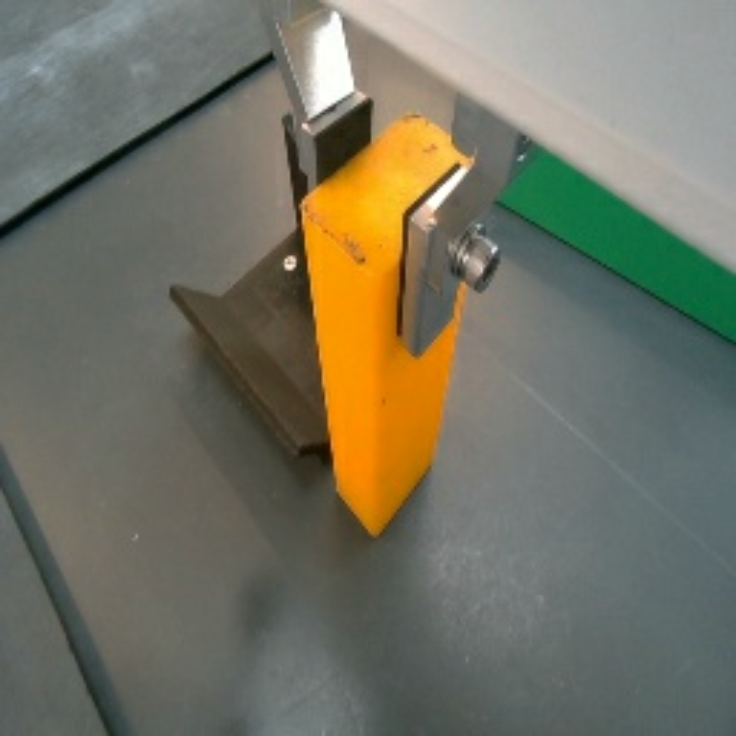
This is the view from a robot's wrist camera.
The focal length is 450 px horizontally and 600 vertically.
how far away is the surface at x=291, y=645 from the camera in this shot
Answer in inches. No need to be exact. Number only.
9
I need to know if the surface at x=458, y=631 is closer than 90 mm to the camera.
No.
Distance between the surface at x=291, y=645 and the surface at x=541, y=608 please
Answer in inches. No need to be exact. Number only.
5
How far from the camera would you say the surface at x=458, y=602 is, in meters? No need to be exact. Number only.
0.22
